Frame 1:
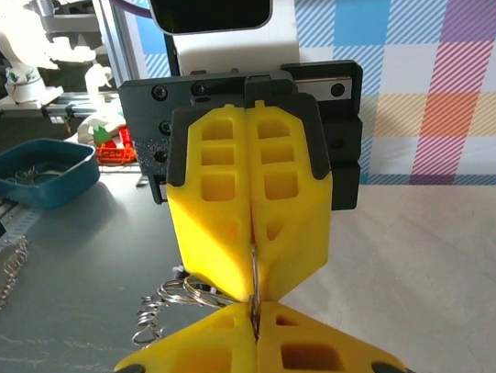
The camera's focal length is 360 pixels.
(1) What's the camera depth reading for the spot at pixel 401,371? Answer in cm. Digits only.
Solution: 6.0
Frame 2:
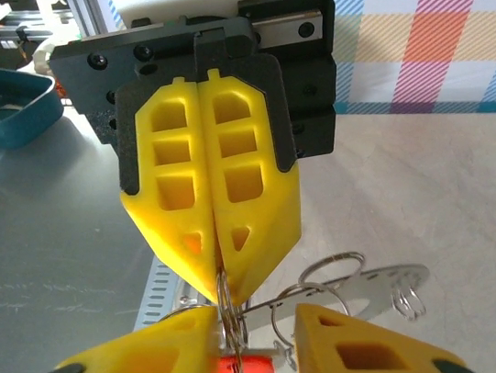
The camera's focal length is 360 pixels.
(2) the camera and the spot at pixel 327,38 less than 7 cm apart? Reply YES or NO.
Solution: NO
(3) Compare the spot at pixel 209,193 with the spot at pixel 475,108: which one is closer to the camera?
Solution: spot at pixel 209,193
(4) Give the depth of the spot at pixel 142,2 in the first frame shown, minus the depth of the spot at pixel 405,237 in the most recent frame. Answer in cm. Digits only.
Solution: 13.5
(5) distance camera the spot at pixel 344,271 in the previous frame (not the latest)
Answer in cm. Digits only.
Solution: 52.7
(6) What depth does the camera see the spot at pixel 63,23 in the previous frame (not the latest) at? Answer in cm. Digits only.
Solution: 77.4
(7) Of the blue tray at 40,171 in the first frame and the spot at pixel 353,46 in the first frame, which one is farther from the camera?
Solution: blue tray at 40,171 in the first frame
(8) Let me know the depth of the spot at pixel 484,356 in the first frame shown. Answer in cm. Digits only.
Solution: 40.7
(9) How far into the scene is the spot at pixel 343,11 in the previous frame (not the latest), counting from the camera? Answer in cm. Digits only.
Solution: 59.2
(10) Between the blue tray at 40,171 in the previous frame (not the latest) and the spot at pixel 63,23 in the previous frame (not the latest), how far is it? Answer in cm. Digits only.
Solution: 33.2
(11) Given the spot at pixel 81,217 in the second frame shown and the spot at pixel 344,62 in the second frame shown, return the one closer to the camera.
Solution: spot at pixel 81,217 in the second frame shown
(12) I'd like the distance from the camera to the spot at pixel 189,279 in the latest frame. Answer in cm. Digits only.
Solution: 10.0
